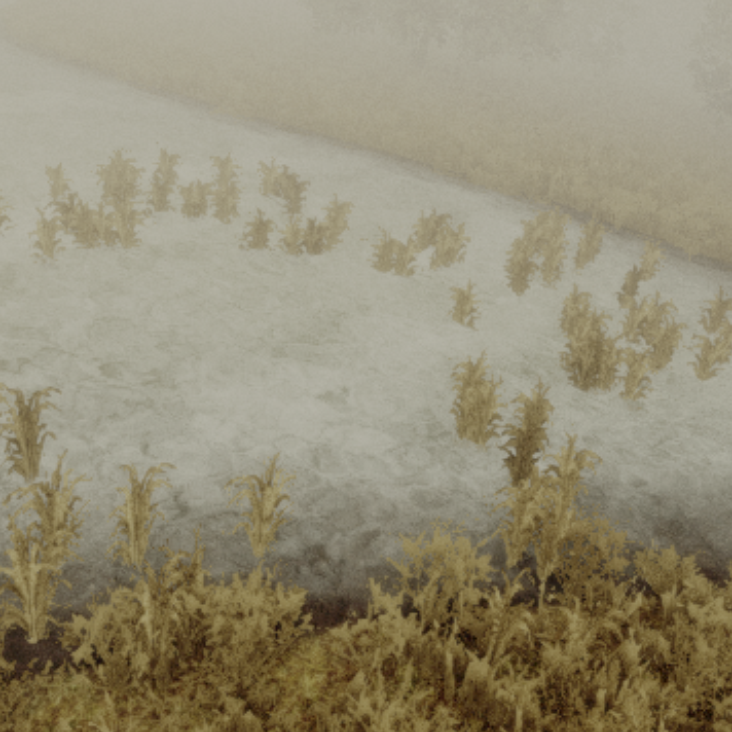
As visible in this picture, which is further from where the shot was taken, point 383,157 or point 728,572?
point 383,157

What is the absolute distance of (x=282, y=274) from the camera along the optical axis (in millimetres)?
9441

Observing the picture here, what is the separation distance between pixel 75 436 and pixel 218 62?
55.9 ft

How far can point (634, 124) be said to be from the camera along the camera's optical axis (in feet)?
75.7

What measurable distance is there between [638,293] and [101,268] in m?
7.48

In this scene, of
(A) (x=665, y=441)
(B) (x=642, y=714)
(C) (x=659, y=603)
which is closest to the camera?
(B) (x=642, y=714)

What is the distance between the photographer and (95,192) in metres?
11.1

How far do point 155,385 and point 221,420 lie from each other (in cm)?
89

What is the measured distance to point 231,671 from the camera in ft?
12.8

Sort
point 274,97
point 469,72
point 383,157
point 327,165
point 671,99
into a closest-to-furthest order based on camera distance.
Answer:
point 327,165 → point 383,157 → point 274,97 → point 469,72 → point 671,99

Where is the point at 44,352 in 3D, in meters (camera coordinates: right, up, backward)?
(-3.10, 0.19, -7.13)

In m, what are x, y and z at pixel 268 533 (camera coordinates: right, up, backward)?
(-0.61, -1.08, -4.72)

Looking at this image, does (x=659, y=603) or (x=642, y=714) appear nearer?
(x=642, y=714)

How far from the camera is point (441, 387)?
7310 mm

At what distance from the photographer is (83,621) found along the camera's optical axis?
3850mm

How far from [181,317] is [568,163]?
10.2 m

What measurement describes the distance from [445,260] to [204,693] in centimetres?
713

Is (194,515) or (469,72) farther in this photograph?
(469,72)

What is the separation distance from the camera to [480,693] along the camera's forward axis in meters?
4.01

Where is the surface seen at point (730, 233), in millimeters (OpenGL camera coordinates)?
(7236, 2620, -11874)

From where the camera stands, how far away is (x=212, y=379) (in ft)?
23.0

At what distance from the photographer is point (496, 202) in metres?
13.3

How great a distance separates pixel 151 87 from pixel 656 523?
1644cm
